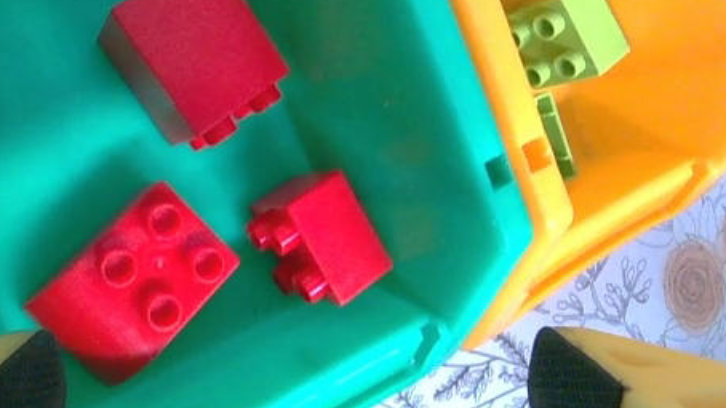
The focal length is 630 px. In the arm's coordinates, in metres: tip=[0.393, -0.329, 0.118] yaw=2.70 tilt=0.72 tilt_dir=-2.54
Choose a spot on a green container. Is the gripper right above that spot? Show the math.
Green container: pixel (438, 66)
Going straight down, the gripper lands at: (181, 306)
Gap right in the picture ≈ 0.041 m
Gap up in the picture ≈ 0.053 m
Picture right, in the arm's axes = (cos(yaw), sin(yaw)) = (cos(2.70), sin(2.70)) = (-0.904, 0.427)
Picture up, in the arm's axes = (-sin(yaw), cos(yaw)) = (-0.427, -0.904)
Move = gap right * picture right + gap up * picture up = 0.041 * (-0.904, 0.427) + 0.053 * (-0.427, -0.904) = (-0.060, -0.030) m
New position = tip + move = (0.393, -0.329) + (-0.060, -0.030) = (0.333, -0.359) m
Distance to move = sqrt((-0.060)^2 + (-0.030)^2) = 0.067 m
Lined up (within 0.02 m)? 0.067 >= 0.02, so no
